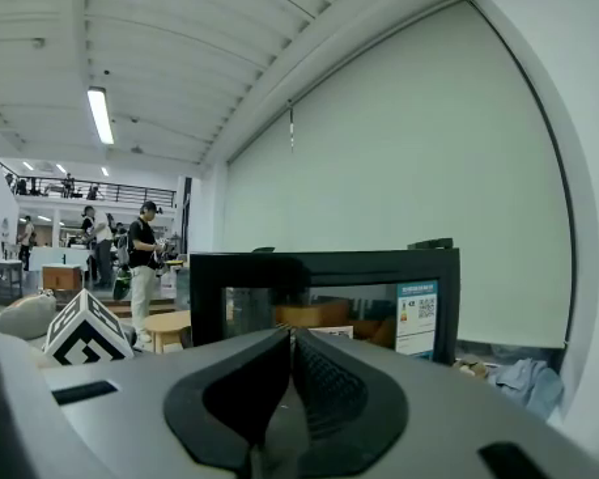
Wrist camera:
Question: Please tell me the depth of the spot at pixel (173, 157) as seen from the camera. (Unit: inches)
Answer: ~130.0 inches.

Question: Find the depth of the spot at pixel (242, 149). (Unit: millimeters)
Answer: ~2706 millimeters.

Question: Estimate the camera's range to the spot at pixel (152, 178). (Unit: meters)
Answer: ~4.240 meters.

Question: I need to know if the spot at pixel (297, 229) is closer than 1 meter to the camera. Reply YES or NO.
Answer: NO.

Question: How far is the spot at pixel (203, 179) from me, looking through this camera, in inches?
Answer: ~139.8 inches.

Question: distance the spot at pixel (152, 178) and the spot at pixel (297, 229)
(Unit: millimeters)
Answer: ~4785 millimeters.

